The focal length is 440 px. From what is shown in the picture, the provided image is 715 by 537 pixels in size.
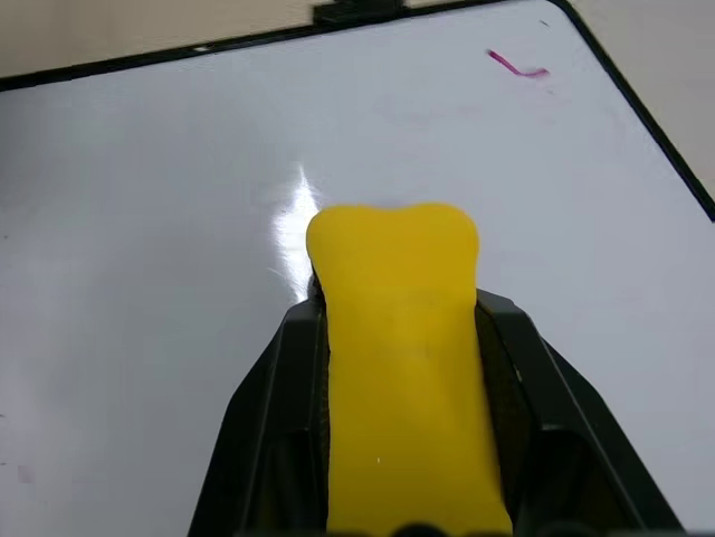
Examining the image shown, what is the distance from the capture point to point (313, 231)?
0.097 meters

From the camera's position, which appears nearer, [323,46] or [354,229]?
[354,229]

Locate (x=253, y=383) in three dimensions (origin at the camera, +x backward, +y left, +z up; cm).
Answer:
(-7.0, 1.6, -1.8)

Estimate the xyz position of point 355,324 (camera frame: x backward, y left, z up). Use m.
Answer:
(-0.087, -0.001, -0.011)

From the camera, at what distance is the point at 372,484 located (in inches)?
2.91

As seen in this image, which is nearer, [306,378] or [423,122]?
[306,378]

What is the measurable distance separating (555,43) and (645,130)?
4.0cm

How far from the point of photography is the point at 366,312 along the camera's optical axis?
8.8cm

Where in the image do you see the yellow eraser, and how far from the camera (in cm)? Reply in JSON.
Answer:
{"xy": [402, 368], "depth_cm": 8.2}

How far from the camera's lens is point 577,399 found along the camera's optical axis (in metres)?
0.065

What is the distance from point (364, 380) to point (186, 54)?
0.122 m

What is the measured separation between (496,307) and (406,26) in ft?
0.326

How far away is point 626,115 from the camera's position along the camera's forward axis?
0.134 meters

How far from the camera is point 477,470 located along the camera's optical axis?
0.074m

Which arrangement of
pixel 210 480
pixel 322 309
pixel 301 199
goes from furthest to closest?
pixel 301 199
pixel 322 309
pixel 210 480

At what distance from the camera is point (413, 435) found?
7.7 cm

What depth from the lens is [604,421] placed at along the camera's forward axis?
63mm

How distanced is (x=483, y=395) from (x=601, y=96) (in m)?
0.109
